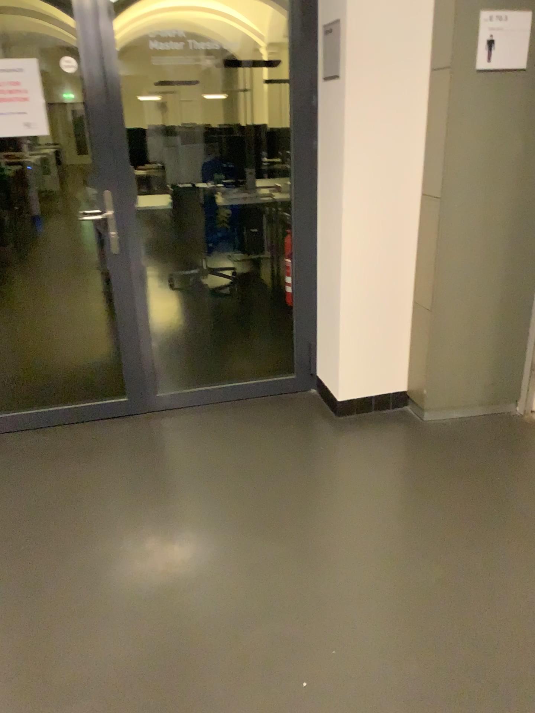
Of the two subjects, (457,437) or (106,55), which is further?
(457,437)

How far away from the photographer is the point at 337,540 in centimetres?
208

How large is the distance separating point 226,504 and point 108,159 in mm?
1575

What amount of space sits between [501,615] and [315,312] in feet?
5.61

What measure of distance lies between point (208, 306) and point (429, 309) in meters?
2.12

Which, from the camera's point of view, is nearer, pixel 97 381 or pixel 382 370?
pixel 382 370

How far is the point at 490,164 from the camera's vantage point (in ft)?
8.17

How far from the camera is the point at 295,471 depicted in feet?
8.19

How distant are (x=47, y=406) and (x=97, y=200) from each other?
1068 millimetres

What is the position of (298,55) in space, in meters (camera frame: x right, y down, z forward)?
(0.15, -1.34, 2.70)

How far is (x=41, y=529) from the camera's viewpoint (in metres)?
2.19

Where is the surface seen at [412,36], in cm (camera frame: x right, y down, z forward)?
(60, -128, 242)

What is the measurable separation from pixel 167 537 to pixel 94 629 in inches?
16.8

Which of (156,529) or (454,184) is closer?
(156,529)

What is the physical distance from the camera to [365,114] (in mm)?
2465

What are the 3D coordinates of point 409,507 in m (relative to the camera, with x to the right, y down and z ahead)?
(0.54, 0.60, 2.24)

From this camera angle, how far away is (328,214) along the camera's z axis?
9.46 feet

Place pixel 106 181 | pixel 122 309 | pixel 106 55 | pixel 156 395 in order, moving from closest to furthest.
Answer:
pixel 106 55, pixel 106 181, pixel 122 309, pixel 156 395

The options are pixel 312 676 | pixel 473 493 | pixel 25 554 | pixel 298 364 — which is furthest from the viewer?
pixel 298 364

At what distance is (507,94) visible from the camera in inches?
94.6

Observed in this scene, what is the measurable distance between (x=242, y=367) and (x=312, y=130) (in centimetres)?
137

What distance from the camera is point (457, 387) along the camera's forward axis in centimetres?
288

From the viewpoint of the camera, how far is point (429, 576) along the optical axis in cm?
191
